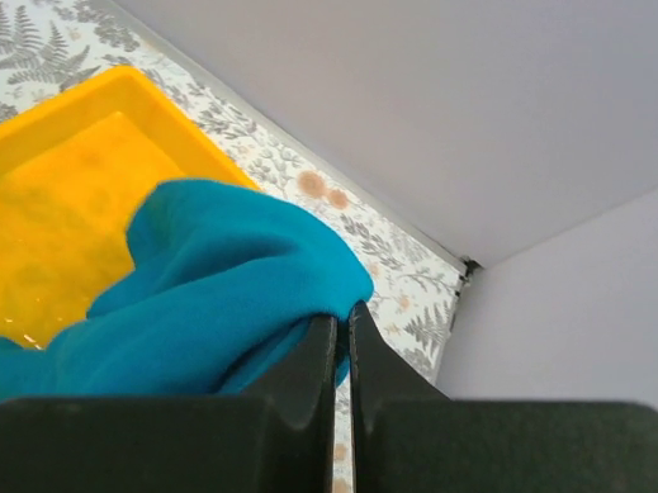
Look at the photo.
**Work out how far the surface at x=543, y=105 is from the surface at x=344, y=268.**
0.459 metres

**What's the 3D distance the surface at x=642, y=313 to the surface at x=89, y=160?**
0.566 metres

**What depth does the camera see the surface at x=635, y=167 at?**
0.532 metres

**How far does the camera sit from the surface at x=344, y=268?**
0.150 metres

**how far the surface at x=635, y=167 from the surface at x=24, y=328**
0.625 metres

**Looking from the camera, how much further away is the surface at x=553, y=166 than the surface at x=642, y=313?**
0.111 metres

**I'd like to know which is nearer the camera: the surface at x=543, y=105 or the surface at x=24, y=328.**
the surface at x=24, y=328

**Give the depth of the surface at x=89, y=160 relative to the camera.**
0.514 metres

